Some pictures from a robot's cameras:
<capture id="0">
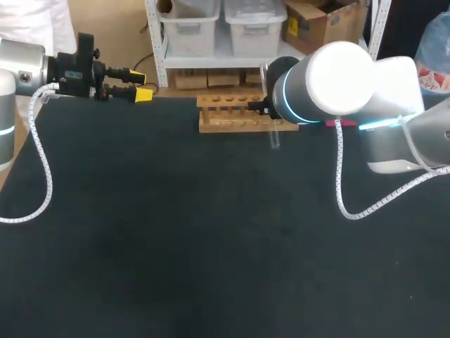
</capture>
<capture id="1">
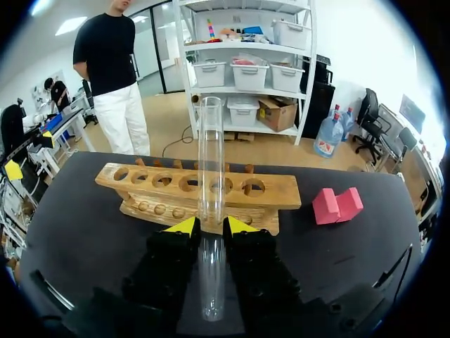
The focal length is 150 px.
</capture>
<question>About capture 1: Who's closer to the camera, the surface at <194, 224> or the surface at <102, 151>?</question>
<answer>The surface at <194, 224></answer>
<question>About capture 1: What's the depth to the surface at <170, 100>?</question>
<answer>Approx. 2.69 m</answer>
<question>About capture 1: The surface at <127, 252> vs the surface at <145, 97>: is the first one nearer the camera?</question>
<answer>Yes</answer>
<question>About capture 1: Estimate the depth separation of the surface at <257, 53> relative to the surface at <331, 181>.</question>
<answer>Approx. 1.01 m</answer>
